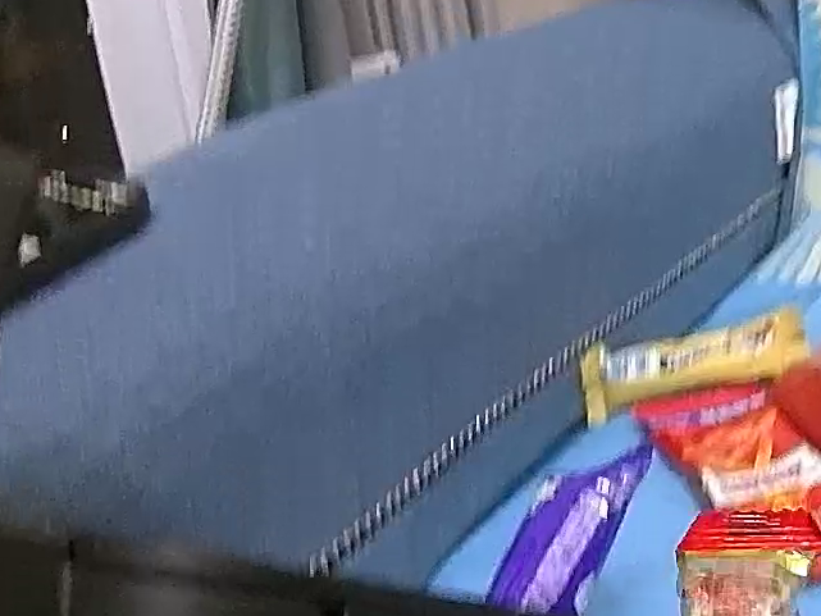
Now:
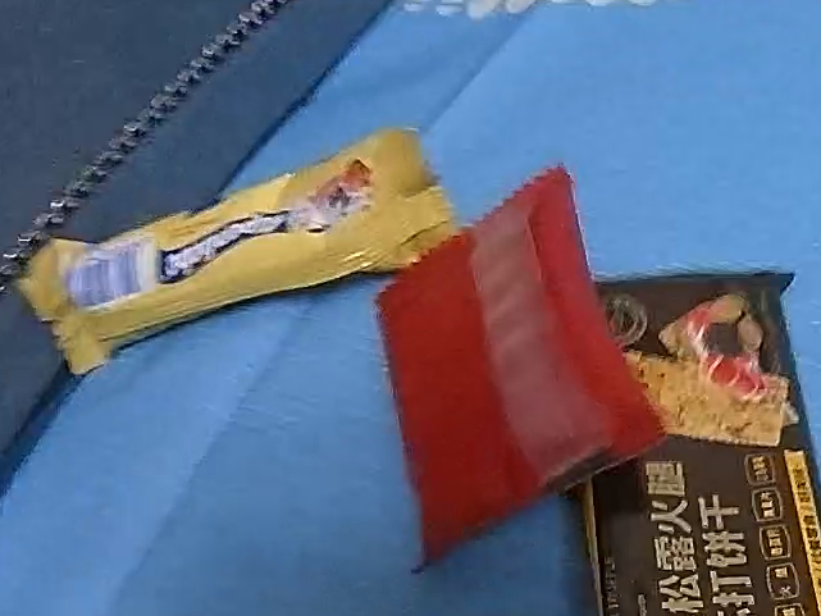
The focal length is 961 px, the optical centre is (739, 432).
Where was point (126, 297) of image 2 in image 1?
[637, 376]
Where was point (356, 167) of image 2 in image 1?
[769, 323]
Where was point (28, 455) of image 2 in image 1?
[569, 446]
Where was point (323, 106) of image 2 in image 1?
[719, 321]
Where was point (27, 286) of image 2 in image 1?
[582, 365]
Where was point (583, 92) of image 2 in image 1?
out of view
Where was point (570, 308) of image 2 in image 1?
out of view
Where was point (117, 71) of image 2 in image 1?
[632, 272]
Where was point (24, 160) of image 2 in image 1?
[593, 301]
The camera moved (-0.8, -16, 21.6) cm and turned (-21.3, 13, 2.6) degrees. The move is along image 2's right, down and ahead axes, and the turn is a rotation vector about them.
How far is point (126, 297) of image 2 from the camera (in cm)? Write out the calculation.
Match in image 1: (637, 376)
Lens distortion: too large to triangulate
Depth ≈ 20.0 cm
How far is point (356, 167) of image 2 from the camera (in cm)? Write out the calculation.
Match in image 1: (769, 323)
Lens distortion: too large to triangulate
Depth ≈ 20.1 cm
